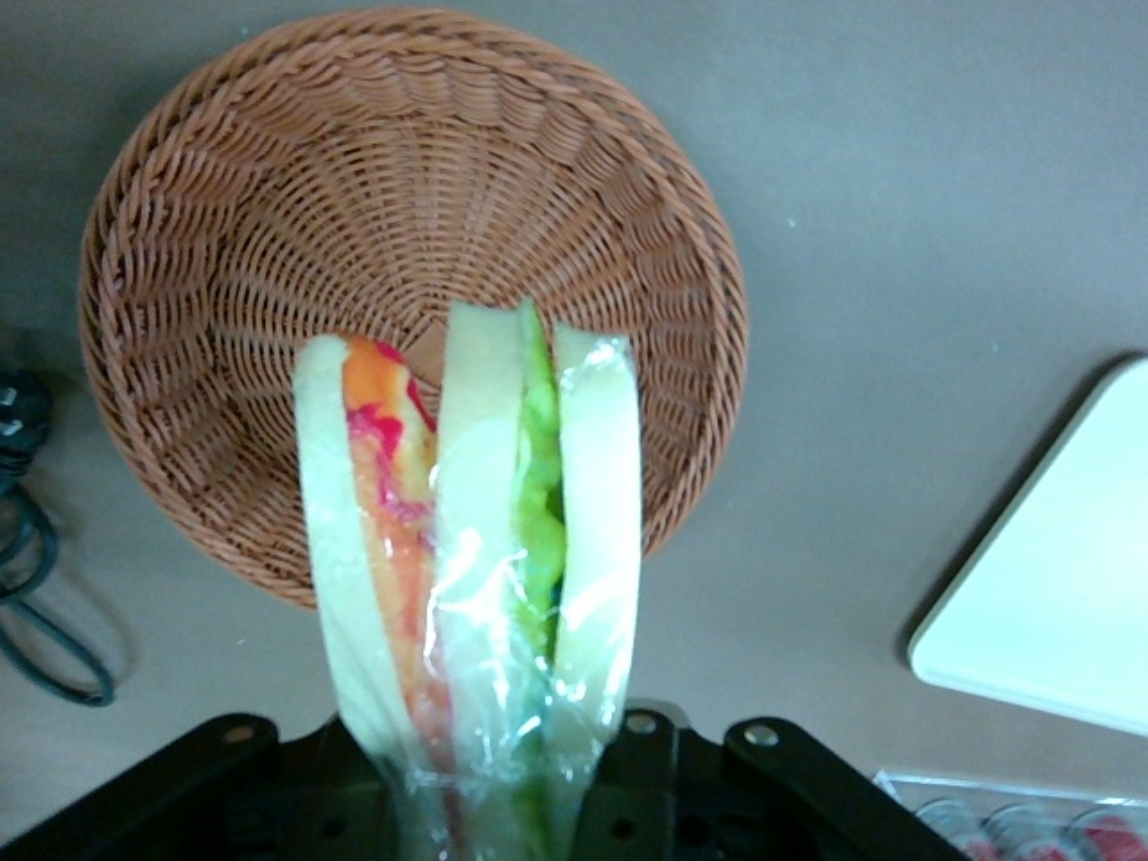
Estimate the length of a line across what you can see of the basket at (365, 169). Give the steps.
Physical span ≈ 28.0 cm
Edge pixels: (85, 348), (731, 242)
Span in the image = √((731 - 85)² + (348 - 242)²) = 655 px
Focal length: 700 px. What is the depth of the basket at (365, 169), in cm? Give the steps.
Depth = focal length · physical span / span in the image = 700 · 28.0 / 655 = 29.9 cm
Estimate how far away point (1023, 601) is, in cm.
48.6
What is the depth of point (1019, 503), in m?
0.444
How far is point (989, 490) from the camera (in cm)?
44.7
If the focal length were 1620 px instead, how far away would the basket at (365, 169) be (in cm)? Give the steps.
Depth = focal length · physical span / span in the image = 1620 · 28.0 / 655 = 69.3 cm
